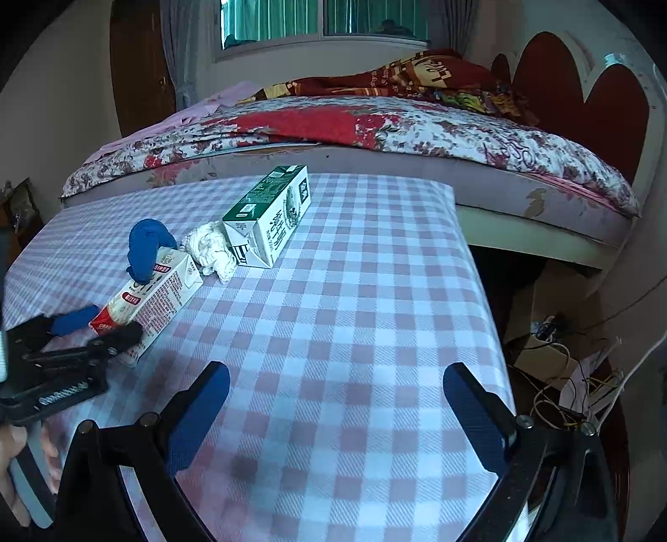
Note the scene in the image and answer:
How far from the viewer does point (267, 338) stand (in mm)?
178

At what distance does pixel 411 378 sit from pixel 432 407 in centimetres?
2.3

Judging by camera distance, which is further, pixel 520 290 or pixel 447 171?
pixel 520 290

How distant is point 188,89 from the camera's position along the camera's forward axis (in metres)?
1.412

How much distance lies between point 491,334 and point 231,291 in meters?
0.220

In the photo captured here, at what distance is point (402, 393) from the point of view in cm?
14.2

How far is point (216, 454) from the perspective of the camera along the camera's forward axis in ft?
0.374

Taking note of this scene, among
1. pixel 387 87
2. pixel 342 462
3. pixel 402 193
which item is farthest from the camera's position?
pixel 387 87

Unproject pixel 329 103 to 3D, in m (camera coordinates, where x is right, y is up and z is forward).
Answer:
(-0.012, 0.456, 0.607)

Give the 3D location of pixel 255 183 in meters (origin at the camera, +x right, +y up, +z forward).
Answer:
(-0.126, 0.145, 0.397)

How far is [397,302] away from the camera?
0.198 metres

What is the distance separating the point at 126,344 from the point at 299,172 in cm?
23.9

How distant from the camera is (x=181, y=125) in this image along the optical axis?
26.08 inches

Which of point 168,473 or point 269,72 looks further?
point 269,72

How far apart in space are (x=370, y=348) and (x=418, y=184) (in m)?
0.291

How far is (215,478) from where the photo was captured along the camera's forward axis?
0.102 m

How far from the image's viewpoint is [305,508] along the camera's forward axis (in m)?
0.092

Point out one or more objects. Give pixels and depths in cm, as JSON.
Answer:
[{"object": "floral bed", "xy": [416, 124], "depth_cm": 42.0}]
